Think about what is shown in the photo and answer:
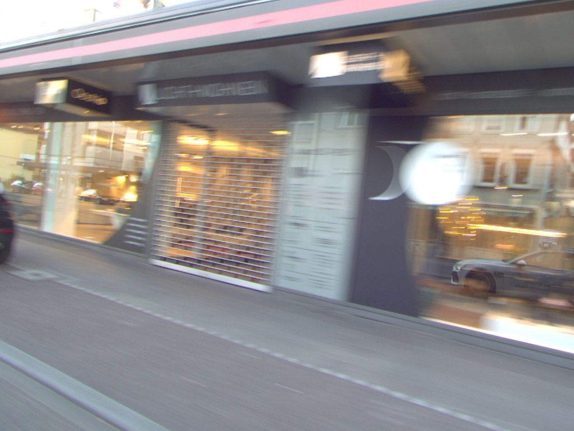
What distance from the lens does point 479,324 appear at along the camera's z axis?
260 inches

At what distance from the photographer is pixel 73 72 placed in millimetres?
8863

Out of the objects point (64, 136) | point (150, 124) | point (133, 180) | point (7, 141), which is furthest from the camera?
point (133, 180)

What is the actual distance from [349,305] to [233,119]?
4.31 m

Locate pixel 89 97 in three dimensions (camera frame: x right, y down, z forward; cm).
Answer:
(-392, -228, 958)

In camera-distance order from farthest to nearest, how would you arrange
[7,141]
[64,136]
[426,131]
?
1. [7,141]
2. [64,136]
3. [426,131]

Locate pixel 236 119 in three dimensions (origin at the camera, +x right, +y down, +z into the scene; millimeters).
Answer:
(-906, -1700, 8425)

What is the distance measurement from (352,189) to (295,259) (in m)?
1.50

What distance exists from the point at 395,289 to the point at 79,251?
7.57 metres

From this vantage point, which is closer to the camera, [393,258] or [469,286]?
[393,258]

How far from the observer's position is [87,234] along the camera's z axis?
14.7 meters

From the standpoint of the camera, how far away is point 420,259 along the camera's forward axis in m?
11.6

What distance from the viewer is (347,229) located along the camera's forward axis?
6767mm

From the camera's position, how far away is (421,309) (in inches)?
235

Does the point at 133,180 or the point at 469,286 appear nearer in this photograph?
the point at 469,286

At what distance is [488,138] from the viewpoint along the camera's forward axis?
725cm

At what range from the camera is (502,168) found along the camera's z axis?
10026 millimetres

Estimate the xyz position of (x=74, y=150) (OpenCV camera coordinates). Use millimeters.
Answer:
(-5665, -1682, 12838)

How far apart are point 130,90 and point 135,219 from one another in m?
2.57

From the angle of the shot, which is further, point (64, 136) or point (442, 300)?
point (64, 136)

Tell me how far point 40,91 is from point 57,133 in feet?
10.1

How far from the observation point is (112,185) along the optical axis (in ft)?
59.6

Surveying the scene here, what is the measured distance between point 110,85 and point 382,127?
595cm
